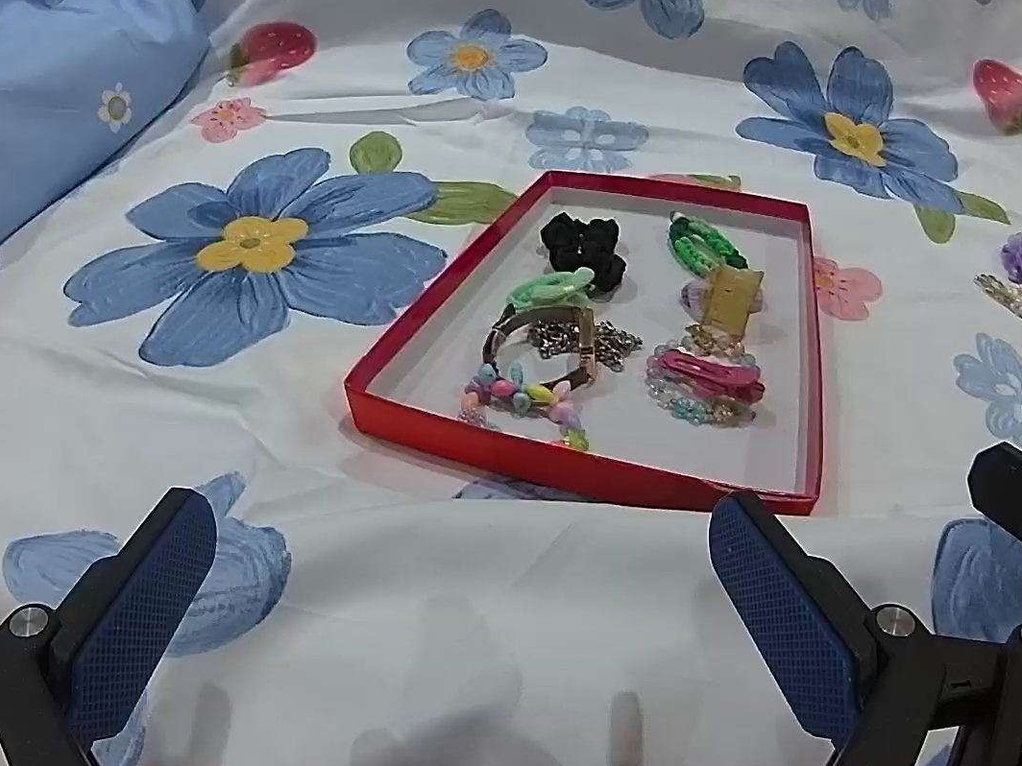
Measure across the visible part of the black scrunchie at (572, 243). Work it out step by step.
True span ≈ 5.2 cm
Edges: (546, 248), (623, 259)
Apparent span = √((623 - 546)² + (259 - 248)²) = 78 px
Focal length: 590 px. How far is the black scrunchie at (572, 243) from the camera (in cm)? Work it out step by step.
Distance from the camera = focal length × true span / apparent span = 590 × 5.2 / 78 = 39.3 cm
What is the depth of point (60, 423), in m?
0.263
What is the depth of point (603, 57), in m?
0.576
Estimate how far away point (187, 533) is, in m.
0.093
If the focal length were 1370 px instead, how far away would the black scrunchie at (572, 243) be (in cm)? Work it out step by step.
Distance from the camera = focal length × true span / apparent span = 1370 × 5.2 / 78 = 91.3 cm
